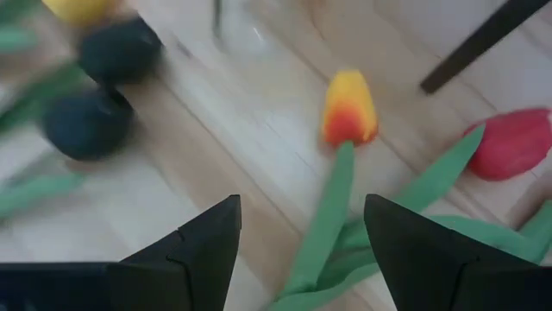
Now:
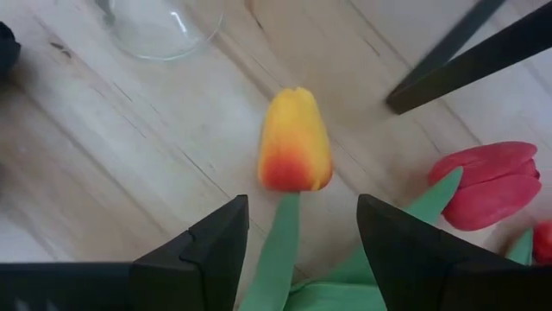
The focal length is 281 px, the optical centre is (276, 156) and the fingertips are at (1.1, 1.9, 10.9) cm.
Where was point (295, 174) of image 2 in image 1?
[350, 126]
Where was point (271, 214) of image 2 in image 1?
[328, 166]
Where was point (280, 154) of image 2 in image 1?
[340, 115]
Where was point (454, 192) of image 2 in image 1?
[477, 145]
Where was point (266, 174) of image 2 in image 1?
[329, 129]
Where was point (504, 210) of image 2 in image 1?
[527, 158]
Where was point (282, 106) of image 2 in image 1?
[339, 82]
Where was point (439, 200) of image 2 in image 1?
[464, 155]
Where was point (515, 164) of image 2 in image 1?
[530, 122]
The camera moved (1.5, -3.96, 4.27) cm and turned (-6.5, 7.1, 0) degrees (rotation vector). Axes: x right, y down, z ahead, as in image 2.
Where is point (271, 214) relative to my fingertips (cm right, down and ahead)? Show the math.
In image 1: (328, 166)
Lens distortion: small
Corrected for the turn = (328, 166) rotated by (6.5, -7.1, 0) degrees = (293, 134)
Shift in y = 134 - 214 = -80 px
Pixels from centre = 134 - 156 = -22 px
Depth = (focal length * move down - pixels from centre * move ahead) / shift = (281 * (-3.96) - (-22) * 4.27) / (-80) = (-1112.76 - (-93.94)) / (-80) = -1018.82 / (-80) = 12.7 cm
Right of the camera = (x - centre x) * depth / focal length = (271 - 276) * 12.7 / 281 = -0.2 cm
Down from the camera = (y - centre y) * depth / focal length = (214 - 156) * 12.7 / 281 = 2.6 cm
Offset = (right, down, depth) - fingertips = (-0.2, 2.6, 12.7) - (1.1, 1.9, 10.9) = (-1.3, 0.7, 1.8) cm
Between the fingers? maybe
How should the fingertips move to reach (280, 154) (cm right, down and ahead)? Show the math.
In image 1: (340, 115)
Lens distortion: small
Corrected for the turn = (340, 115) rotated by (6.5, -7.1, 0) degrees = (305, 83)
Shift in y = 83 - 154 = -71 px
Pixels from centre = 83 - 156 = -73 px
Depth = (focal length * move down - pixels from centre * move ahead) / shift = (281 * (-3.96) - (-73) * 4.27) / (-71) = (-1112.76 - (-311.71)) / (-71) = -801.05 / (-71) = 11.3 cm
Right of the camera = (x - centre x) * depth / focal length = (280 - 276) * 11.3 / 281 = 0.2 cm
Down from the camera = (y - centre y) * depth / focal length = (154 - 156) * 11.3 / 281 = -0.1 cm
Offset = (right, down, depth) - fingertips = (0.2, -0.1, 11.3) - (1.1, 1.9, 10.9) = (-0.9, -2.0, 0.4) cm
Between the fingers? maybe
